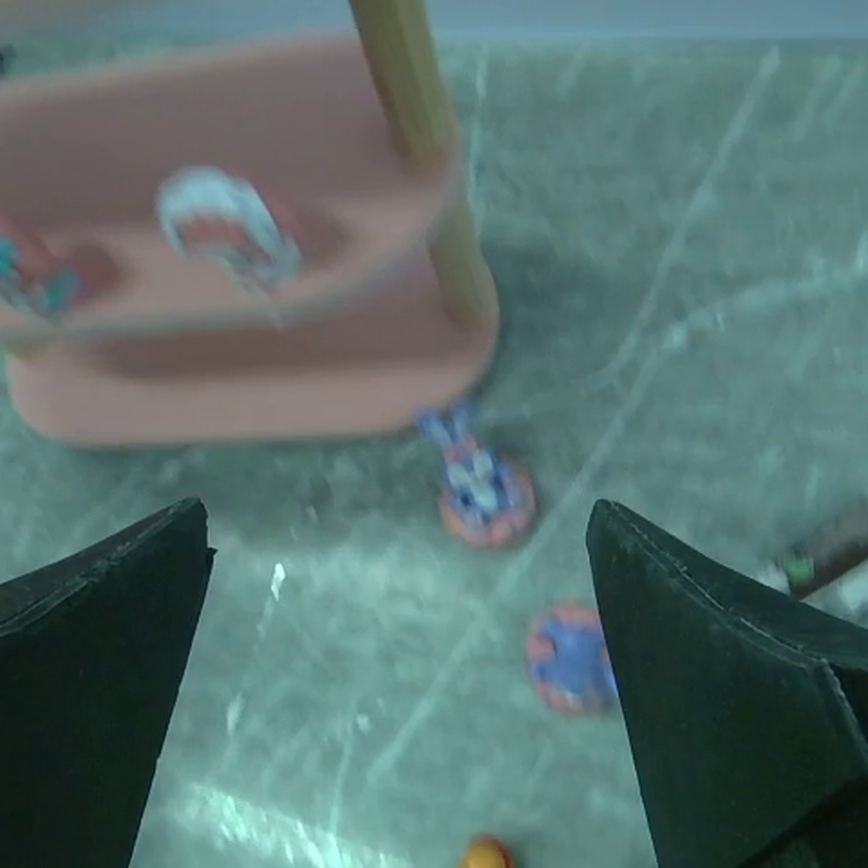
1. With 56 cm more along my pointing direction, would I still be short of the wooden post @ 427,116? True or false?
False
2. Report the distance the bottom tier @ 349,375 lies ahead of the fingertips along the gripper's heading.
Roughly 27.1 cm
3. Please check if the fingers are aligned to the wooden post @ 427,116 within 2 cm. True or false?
False
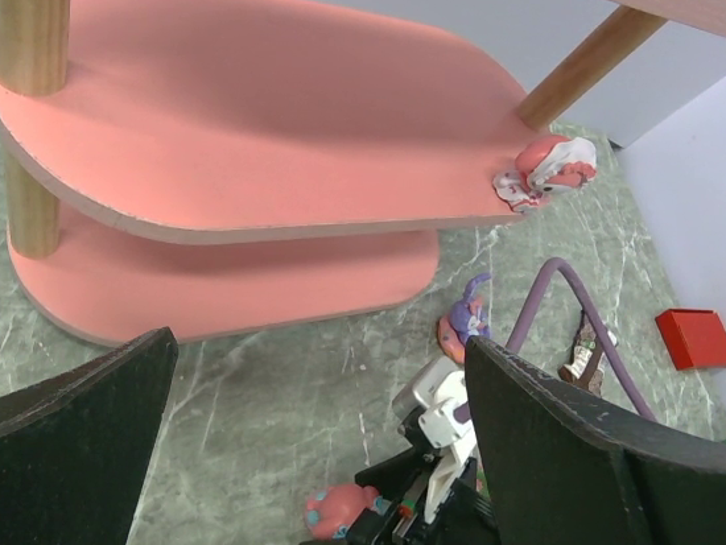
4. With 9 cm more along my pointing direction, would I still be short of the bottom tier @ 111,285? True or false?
True
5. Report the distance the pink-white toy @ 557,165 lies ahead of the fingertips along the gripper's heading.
Roughly 17.8 cm
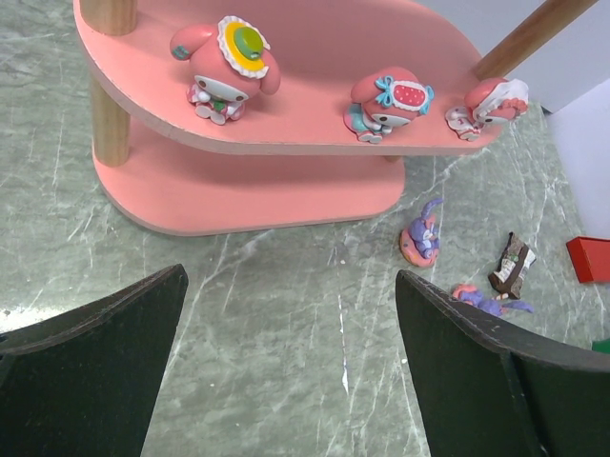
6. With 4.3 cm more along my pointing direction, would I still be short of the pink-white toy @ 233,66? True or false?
True
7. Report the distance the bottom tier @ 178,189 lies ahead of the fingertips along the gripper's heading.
Roughly 19.3 cm
